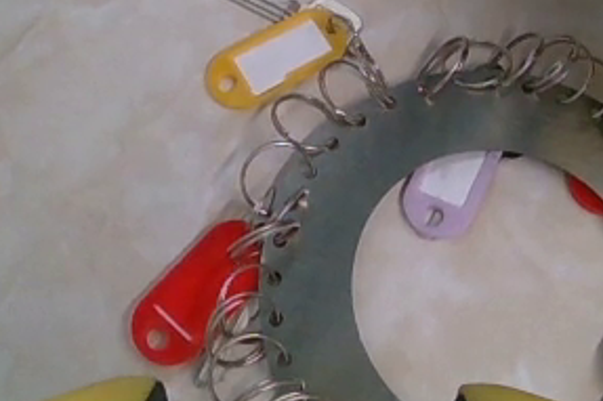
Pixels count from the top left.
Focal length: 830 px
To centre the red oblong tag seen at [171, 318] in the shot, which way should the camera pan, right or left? Left.
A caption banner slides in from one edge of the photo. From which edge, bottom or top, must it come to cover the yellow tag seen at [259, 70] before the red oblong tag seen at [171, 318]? Top.
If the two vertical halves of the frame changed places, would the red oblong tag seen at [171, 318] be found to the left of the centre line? No.
